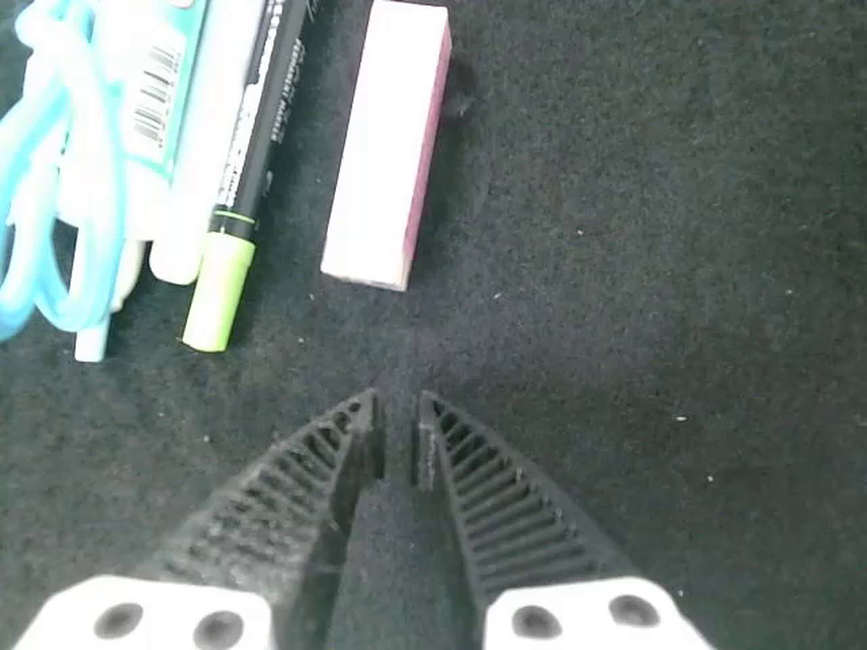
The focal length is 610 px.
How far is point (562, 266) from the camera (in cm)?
14.4
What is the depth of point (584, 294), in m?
0.144
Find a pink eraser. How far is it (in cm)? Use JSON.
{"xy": [408, 44], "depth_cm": 13.4}
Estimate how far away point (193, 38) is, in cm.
14.2
